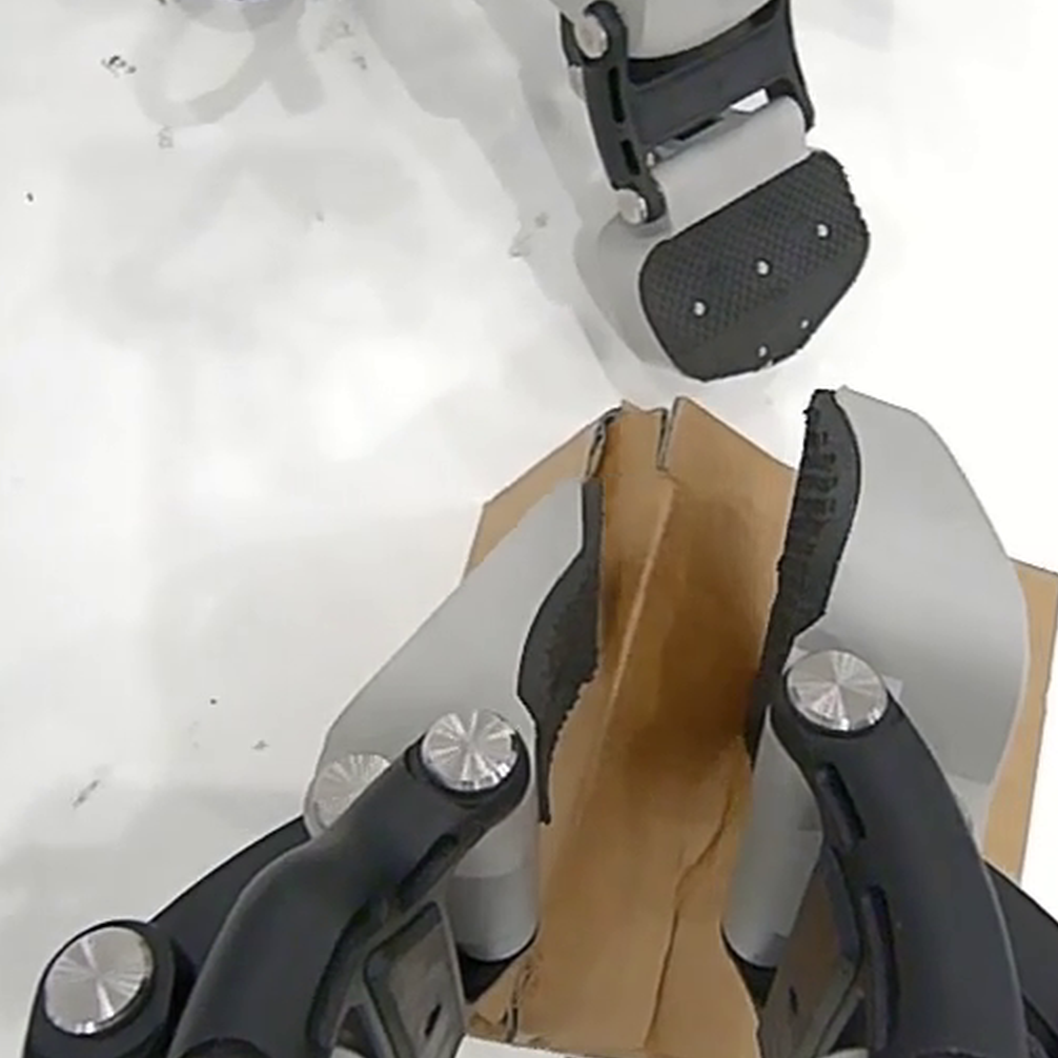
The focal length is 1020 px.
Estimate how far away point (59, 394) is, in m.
0.20
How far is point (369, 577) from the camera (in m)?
0.21
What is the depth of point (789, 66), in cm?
20.8
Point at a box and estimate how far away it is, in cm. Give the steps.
Pixel: (625, 968)
Endpoints: (601, 1056), (638, 412)
Size in pixels = sqrt((638 - 601)^2 + (1056 - 412)^2) = 645 px
Actual size: about 8.2 cm
Distance from the camera = focal length * actual size / size in pixels = 1020 * 8.2 / 645 = 13.0 cm
